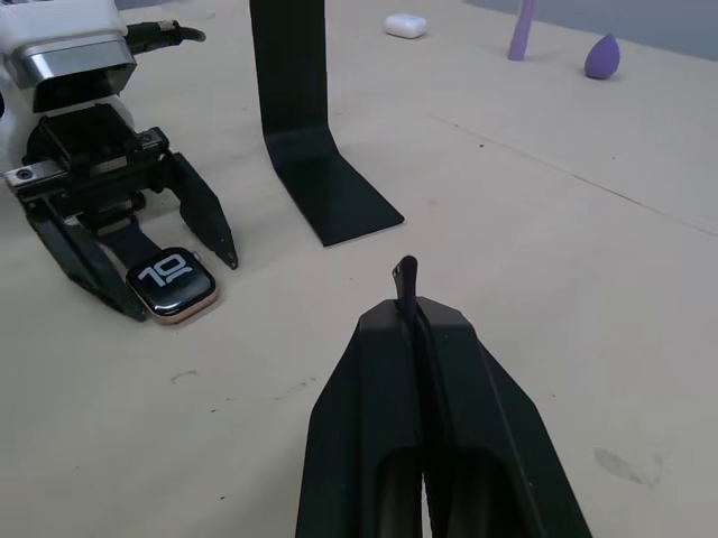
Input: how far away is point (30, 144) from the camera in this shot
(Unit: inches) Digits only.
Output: 8.7
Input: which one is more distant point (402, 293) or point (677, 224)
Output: point (677, 224)
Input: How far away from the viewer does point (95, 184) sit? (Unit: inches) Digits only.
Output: 8.8
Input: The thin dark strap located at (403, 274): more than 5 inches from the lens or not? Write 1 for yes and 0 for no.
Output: 0
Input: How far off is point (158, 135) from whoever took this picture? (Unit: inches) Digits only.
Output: 9.6
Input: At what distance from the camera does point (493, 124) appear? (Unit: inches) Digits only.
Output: 15.1
